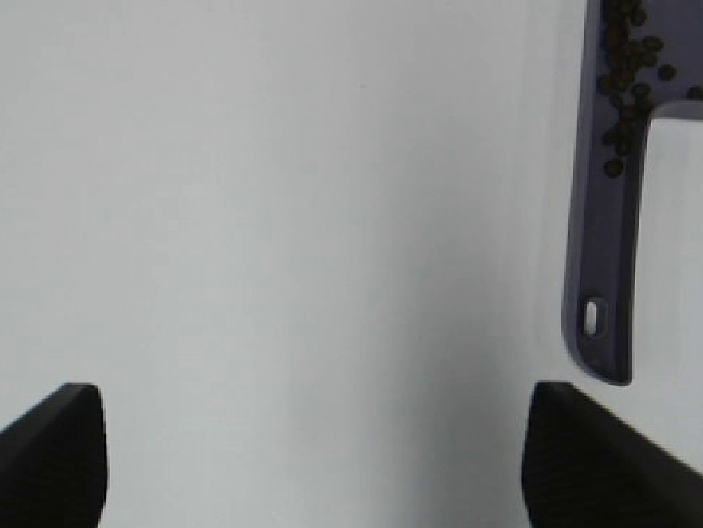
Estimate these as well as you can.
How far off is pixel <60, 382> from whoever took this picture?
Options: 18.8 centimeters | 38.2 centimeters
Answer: 38.2 centimeters
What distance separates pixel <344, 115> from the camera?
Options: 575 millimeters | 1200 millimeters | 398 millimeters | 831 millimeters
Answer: 398 millimeters
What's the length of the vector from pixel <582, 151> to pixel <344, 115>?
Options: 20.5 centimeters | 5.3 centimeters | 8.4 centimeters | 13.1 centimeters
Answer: 13.1 centimeters
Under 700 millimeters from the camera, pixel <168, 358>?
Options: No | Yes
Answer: Yes
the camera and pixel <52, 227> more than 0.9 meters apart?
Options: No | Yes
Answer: No
